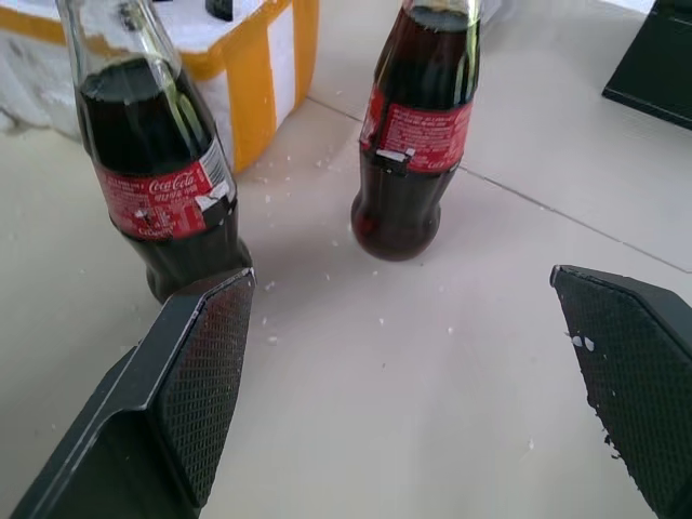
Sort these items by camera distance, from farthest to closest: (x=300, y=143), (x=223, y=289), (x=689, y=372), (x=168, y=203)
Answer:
1. (x=300, y=143)
2. (x=168, y=203)
3. (x=223, y=289)
4. (x=689, y=372)

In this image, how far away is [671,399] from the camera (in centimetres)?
6.4

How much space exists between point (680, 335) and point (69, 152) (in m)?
0.384

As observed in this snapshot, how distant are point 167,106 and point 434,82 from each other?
0.116m

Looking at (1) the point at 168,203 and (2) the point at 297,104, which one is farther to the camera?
(2) the point at 297,104

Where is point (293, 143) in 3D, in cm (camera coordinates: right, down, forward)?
(-3.9, -9.6, 35.5)

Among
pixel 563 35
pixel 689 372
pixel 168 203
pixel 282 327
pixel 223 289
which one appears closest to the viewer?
pixel 689 372

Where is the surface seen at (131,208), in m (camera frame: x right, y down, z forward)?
(-0.087, -0.021, 0.175)

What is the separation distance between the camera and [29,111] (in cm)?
30.2

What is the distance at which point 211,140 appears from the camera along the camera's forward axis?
179 mm

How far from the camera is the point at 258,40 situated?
0.271m

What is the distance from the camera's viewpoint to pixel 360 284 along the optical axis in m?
0.279

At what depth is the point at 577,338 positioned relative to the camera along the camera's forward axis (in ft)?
0.295

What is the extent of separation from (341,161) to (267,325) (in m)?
0.158

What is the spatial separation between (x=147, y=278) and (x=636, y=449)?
0.252 m

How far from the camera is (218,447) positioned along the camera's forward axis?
7.5cm

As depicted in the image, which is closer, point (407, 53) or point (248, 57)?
point (407, 53)

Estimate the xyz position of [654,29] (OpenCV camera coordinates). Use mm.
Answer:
(318, -231, 425)

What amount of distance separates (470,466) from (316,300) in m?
0.127

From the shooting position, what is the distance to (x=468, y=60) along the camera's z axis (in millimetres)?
194

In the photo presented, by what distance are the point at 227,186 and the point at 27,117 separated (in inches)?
8.77

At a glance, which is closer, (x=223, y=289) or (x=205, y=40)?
(x=223, y=289)

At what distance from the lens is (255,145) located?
12.44 inches
